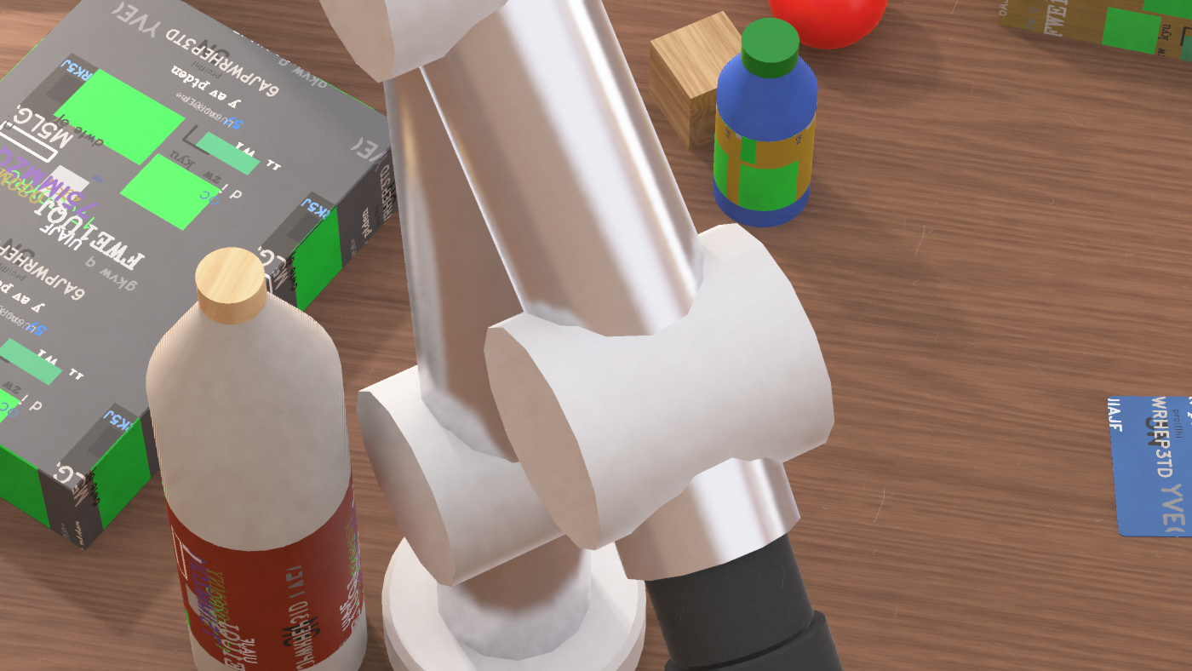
**Is distance camera to the block at column 692, row 75 smaller than 500 cm? Reply YES or NO.**
YES

**the depth at the bottle at column 765, row 128 in cm?**
about 194 cm

**Give me the range from the camera to the spot at pixel column 679, row 38. Use cm.**
about 203 cm

